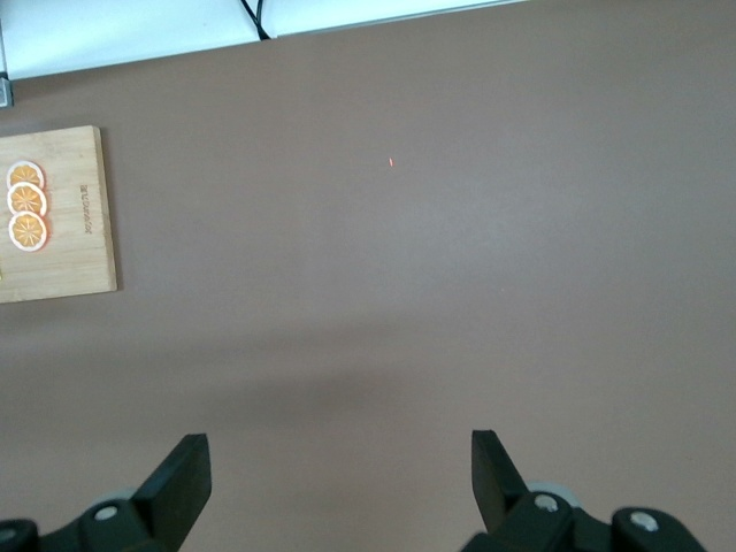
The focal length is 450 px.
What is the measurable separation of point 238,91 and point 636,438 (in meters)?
0.721

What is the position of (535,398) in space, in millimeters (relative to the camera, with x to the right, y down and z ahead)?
(221, 163, 597)

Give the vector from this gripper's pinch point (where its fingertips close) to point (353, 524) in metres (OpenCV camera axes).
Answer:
(-0.013, 0.287, 0.456)

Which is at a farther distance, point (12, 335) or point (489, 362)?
point (12, 335)

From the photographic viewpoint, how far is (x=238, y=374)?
2.067 feet

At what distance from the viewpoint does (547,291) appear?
1.947 feet

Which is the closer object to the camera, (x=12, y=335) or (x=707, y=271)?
(x=707, y=271)

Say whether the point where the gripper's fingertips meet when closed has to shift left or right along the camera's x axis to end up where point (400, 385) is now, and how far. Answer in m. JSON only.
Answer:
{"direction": "right", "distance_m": 0.052}

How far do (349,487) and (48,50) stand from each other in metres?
0.764

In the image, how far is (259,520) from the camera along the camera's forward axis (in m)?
0.631

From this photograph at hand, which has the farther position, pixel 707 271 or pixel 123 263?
pixel 123 263

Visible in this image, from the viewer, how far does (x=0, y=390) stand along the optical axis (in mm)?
660

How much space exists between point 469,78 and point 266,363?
1.578 feet

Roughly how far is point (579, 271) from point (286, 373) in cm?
42.1

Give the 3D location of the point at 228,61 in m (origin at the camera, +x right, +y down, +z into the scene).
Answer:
(-0.201, -0.305, 0.623)

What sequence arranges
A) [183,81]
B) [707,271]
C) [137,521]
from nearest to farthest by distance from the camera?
[137,521], [707,271], [183,81]

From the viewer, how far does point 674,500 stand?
23.00 inches

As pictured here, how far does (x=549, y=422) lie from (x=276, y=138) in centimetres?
53.8

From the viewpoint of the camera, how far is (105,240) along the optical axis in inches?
24.80

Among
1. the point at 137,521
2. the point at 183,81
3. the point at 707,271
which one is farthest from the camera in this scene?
the point at 183,81

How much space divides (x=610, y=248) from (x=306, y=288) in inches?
16.17

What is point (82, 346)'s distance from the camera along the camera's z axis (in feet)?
2.128

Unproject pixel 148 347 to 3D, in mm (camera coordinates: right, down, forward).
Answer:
(-321, 101, 640)

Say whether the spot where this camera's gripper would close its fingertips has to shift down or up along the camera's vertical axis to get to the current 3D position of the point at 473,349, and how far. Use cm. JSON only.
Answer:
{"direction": "down", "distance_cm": 3.7}

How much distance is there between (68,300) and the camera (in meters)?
0.648

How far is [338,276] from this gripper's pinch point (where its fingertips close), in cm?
45.7

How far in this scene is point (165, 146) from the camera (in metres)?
0.633
